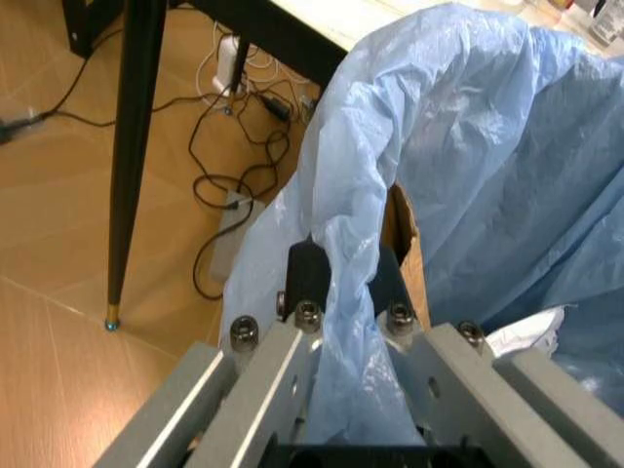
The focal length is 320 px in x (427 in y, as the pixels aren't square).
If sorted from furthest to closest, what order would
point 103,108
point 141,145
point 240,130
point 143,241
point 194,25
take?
1. point 194,25
2. point 240,130
3. point 103,108
4. point 143,241
5. point 141,145

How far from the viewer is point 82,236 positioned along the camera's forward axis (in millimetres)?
877

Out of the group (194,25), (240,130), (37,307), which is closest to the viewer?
(37,307)

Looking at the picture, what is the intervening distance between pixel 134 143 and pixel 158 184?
0.591m

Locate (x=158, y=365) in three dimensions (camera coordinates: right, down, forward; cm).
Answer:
(-39.2, 24.6, 80.9)

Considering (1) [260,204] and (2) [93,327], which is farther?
(1) [260,204]

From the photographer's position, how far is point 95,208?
0.926 meters

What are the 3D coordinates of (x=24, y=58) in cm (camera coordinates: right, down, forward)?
(-96.3, -45.1, 105.5)

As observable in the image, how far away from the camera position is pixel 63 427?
27.09 inches

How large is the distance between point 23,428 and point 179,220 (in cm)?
52.0

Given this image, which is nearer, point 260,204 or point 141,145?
point 141,145

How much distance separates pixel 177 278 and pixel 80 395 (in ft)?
1.007

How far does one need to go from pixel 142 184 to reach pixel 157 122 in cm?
22.5

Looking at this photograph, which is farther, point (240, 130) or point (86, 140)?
point (240, 130)

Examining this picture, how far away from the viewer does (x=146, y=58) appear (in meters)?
0.416

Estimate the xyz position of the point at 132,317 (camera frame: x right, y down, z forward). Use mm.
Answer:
(-474, 158, 833)

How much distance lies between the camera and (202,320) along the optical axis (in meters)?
0.899

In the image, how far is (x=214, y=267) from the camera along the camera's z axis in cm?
95.1

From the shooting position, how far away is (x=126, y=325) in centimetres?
82.0

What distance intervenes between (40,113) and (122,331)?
24.74 inches

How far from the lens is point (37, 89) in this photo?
40.29 inches

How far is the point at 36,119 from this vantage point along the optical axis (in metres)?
0.968

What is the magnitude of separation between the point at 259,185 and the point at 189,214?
0.278m
